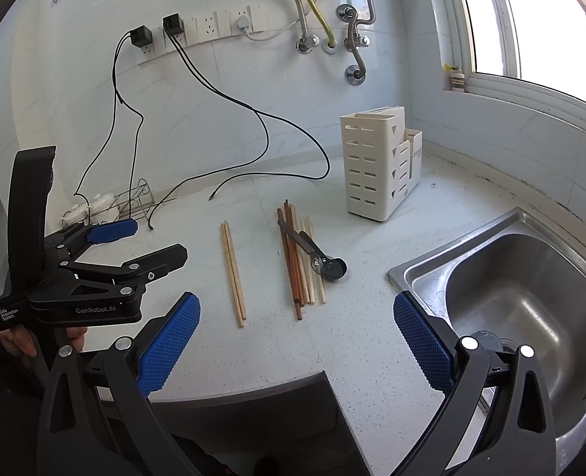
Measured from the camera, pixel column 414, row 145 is 40.3 centimeters away.
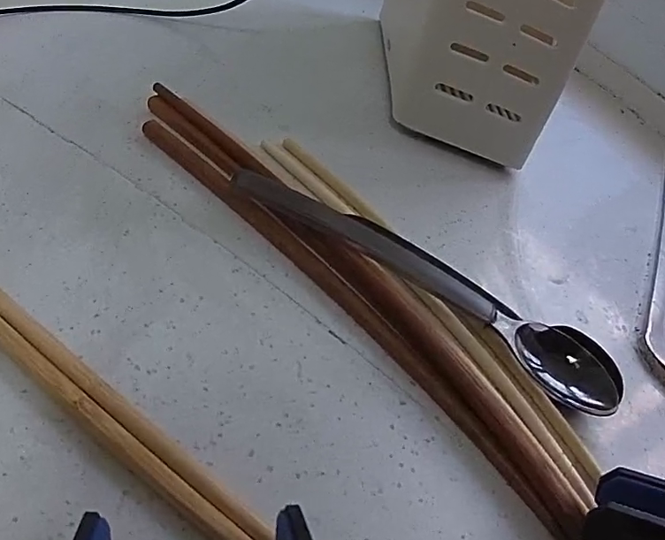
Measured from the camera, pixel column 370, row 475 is 14.7 centimeters away.
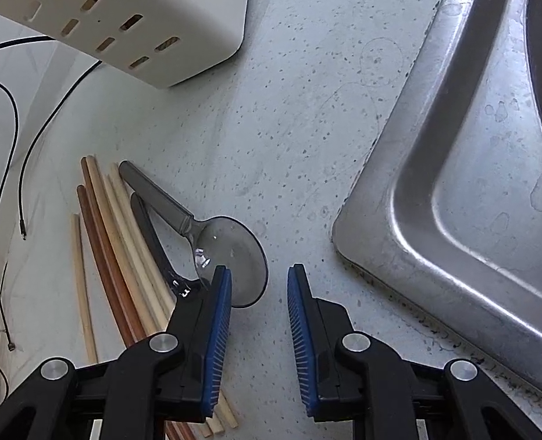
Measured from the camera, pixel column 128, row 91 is 27.2 centimeters away.
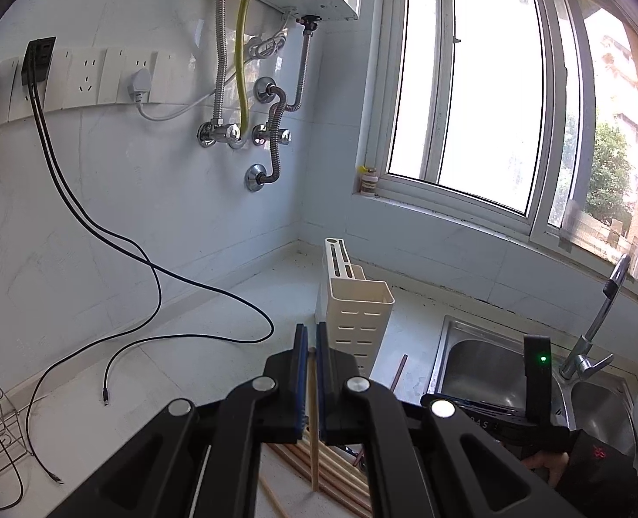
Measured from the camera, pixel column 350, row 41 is 55.7 centimeters away.
